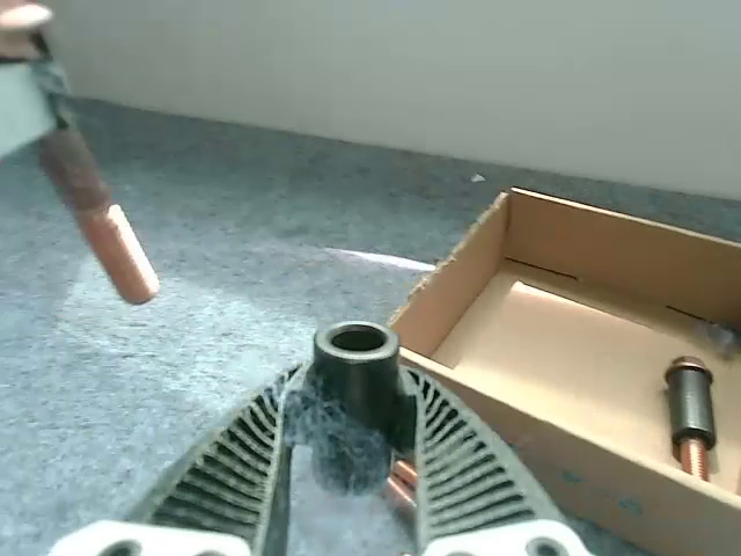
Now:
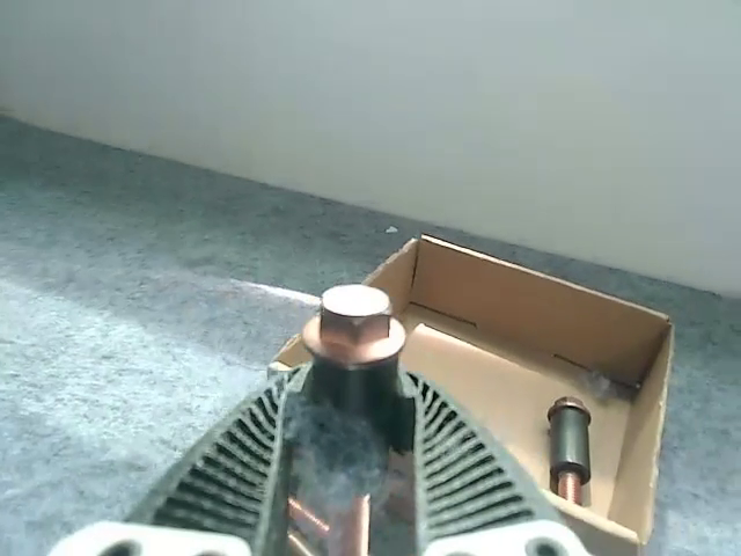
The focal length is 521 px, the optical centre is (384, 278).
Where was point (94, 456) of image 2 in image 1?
hidden
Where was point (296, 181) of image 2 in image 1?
[377, 135]
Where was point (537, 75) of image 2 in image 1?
out of view
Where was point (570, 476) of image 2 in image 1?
[693, 443]
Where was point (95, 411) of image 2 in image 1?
[224, 387]
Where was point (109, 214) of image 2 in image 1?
[206, 190]
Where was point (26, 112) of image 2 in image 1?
[115, 92]
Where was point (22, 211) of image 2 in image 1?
[130, 194]
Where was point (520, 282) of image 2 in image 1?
[626, 233]
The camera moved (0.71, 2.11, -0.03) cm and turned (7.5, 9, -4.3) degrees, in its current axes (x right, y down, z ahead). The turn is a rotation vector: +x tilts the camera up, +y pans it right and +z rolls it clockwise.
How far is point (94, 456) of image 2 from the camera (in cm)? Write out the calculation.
In image 1: hidden, so can't triangulate
Depth ≈ 23.8 cm
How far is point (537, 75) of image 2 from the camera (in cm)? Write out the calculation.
In image 1: out of view, so can't triangulate
Depth ≈ 38.5 cm
